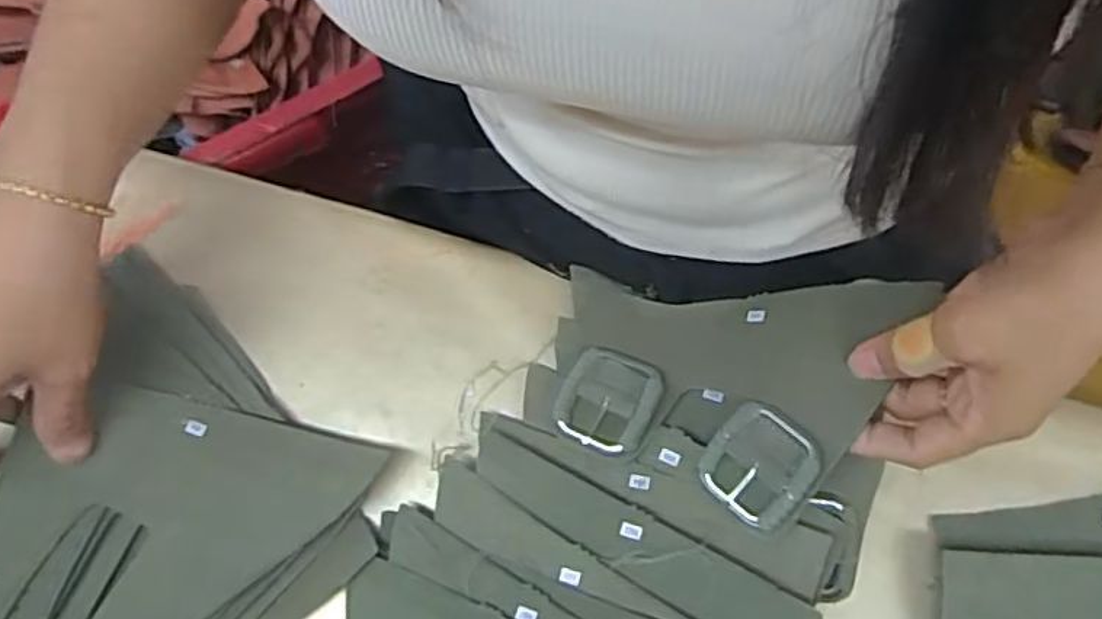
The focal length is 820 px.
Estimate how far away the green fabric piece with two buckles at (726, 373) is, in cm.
37.3
